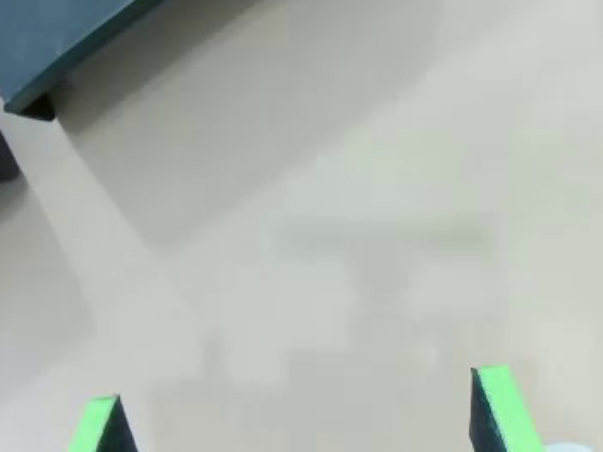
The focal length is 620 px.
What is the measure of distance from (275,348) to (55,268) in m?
0.105

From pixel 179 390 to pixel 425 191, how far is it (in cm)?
13.0

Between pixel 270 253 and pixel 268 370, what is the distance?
1.86 inches

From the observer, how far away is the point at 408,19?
25.2 centimetres

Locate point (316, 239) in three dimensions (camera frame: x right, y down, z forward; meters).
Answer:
(0.006, 0.005, 0.249)

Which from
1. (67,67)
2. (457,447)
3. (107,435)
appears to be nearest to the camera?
(107,435)

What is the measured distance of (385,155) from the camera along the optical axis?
9.79 inches

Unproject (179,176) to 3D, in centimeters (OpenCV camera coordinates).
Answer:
(-5.1, -2.1, 25.9)

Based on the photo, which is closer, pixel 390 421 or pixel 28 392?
pixel 390 421

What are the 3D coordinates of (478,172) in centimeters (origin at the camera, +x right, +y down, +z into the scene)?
(7.1, -2.1, 24.3)

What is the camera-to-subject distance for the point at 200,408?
9.81 inches

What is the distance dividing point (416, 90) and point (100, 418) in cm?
18.0

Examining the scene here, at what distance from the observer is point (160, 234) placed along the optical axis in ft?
0.846

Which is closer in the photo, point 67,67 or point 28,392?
point 67,67

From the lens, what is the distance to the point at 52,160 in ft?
0.880

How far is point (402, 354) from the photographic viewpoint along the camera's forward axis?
24.0 centimetres

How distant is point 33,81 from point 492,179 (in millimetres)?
179

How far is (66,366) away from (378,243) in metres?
0.146

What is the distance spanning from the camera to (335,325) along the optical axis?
0.804 feet

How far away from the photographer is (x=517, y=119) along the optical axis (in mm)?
243

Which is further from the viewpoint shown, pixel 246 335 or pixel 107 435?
pixel 246 335

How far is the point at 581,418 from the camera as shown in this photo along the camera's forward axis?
22.8cm

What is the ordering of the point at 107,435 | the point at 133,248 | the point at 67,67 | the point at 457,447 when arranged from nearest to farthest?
the point at 107,435, the point at 67,67, the point at 457,447, the point at 133,248
